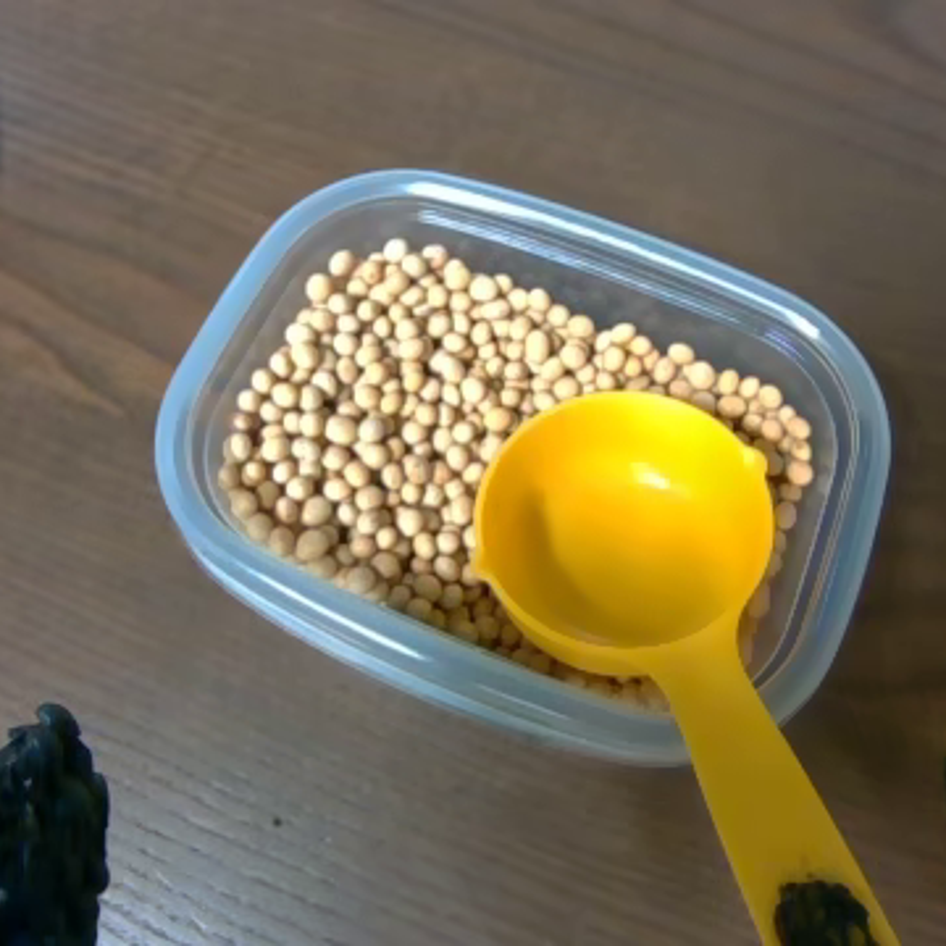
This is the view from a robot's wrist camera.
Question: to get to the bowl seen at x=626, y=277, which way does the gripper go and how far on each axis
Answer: Right: 33 millimetres, then up: 25 millimetres, then forward: 149 millimetres

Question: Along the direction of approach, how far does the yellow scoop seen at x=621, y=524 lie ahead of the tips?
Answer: 117 millimetres

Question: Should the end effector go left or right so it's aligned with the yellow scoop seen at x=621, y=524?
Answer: Right

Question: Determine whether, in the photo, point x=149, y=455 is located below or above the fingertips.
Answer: Above

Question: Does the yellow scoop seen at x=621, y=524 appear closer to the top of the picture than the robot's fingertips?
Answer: Yes

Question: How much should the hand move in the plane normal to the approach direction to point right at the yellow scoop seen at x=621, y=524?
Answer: Right: 31 millimetres, then down: 30 millimetres

